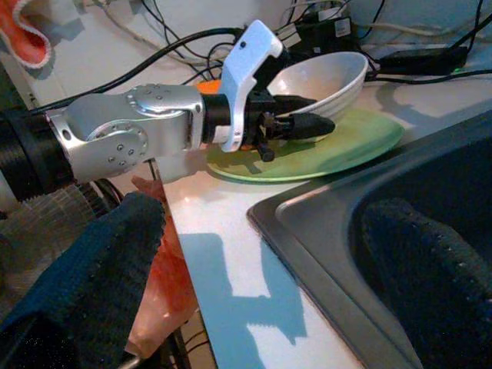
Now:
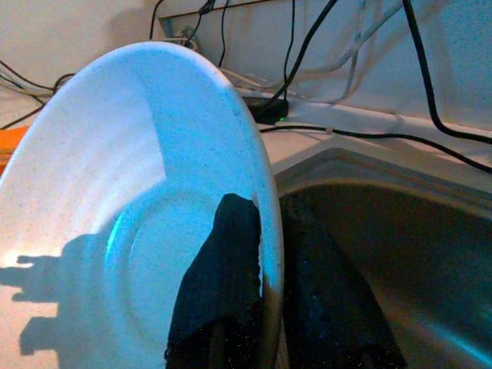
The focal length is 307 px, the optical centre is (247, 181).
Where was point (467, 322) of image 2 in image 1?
out of view
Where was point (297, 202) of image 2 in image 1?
on the gripper
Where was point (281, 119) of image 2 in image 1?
[459, 69]
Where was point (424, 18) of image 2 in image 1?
out of view
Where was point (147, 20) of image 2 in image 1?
out of view
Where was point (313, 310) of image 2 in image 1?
on the gripper
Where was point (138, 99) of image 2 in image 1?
out of view
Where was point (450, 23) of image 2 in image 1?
out of view
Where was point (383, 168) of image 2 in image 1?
out of view
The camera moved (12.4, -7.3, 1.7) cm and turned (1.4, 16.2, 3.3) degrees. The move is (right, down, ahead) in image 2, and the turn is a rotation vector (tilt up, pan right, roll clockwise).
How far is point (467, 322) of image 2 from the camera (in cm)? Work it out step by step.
Match in image 1: out of view, so can't triangulate
Depth ≈ 33.6 cm
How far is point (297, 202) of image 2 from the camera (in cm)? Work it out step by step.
Match in image 1: it moves with the camera, so can't triangulate
Depth ≈ 8.5 cm
